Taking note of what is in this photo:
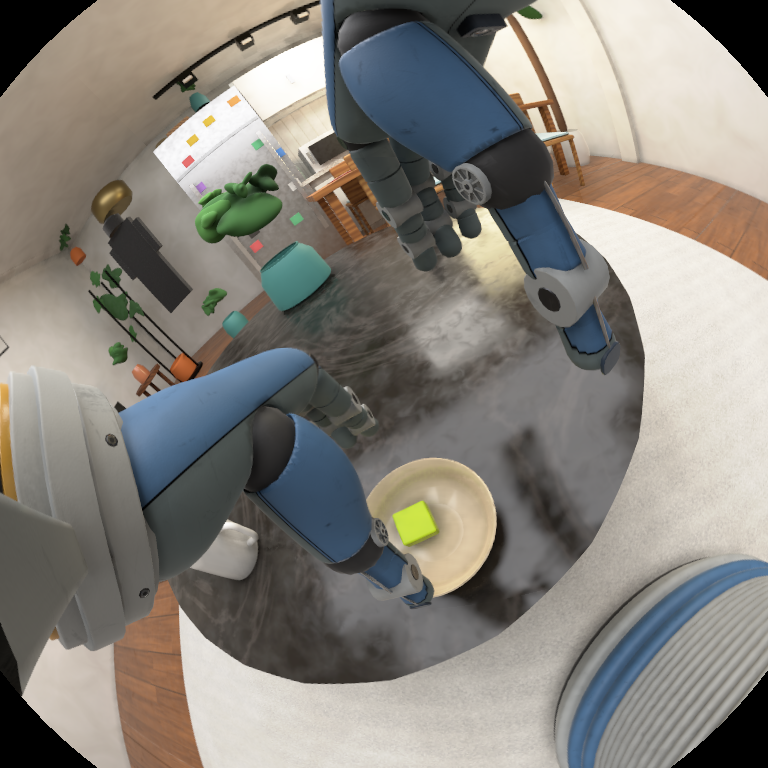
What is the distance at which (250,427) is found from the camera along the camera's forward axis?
0.10m

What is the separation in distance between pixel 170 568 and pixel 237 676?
50.13 inches

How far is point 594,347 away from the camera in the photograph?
103 millimetres

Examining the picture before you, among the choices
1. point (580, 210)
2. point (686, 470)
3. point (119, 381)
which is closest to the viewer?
point (686, 470)

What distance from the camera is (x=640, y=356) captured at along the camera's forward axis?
27.2 cm

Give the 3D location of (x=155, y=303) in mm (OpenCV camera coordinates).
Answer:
(-3559, -1254, 3389)

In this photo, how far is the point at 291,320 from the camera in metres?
0.93

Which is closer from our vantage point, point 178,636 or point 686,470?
point 686,470

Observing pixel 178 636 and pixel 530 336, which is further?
pixel 178 636

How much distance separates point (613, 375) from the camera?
0.929 feet

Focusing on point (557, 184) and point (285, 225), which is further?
point (285, 225)

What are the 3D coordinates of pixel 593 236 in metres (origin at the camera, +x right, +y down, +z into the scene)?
(1.130, -0.796, 1.126)

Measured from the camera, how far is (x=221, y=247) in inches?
131.38

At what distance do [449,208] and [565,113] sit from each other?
381.8 centimetres

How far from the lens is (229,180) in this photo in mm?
2134

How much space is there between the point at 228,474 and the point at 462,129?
0.444ft

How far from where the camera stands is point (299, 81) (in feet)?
5.94

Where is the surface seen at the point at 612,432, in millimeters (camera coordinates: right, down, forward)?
(254, 54, 248)

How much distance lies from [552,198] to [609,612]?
781 mm

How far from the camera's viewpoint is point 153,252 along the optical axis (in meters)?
2.25

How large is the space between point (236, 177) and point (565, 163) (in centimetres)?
320.6

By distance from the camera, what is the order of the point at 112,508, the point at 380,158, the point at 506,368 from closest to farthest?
the point at 112,508 → the point at 380,158 → the point at 506,368

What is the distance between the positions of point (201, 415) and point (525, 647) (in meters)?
0.78
